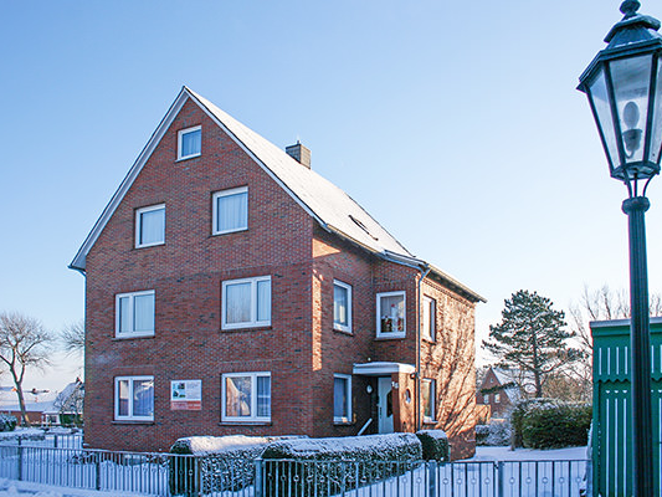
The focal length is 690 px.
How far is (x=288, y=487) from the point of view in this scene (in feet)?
36.3

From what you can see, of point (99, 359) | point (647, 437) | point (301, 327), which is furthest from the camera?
point (99, 359)

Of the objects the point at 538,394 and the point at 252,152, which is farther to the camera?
the point at 538,394

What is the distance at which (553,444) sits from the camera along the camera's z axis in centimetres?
2195

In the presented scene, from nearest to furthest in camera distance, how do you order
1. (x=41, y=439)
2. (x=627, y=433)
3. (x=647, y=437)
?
(x=647, y=437), (x=627, y=433), (x=41, y=439)

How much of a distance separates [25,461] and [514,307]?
36516mm

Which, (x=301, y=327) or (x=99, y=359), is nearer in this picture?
(x=301, y=327)

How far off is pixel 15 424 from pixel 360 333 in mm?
27216

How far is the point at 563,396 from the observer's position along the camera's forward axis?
1395 inches

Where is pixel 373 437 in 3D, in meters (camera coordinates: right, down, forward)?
(0.91, 4.10, 14.95)

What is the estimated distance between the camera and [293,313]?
1751 centimetres

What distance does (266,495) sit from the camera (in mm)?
12087

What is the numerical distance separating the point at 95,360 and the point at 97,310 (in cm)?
156

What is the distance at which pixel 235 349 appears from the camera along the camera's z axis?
18265mm

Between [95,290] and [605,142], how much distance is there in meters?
19.6

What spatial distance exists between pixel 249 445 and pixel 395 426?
558 centimetres

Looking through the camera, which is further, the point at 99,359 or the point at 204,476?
the point at 99,359

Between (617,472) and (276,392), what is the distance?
31.5ft

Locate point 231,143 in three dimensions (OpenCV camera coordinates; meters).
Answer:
(-2.82, -2.98, 19.61)

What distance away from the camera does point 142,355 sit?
20059 mm

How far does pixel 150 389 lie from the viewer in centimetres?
1995

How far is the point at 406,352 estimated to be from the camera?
20014 millimetres

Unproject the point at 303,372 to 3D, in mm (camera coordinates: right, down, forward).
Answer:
(-680, 3066, 17137)
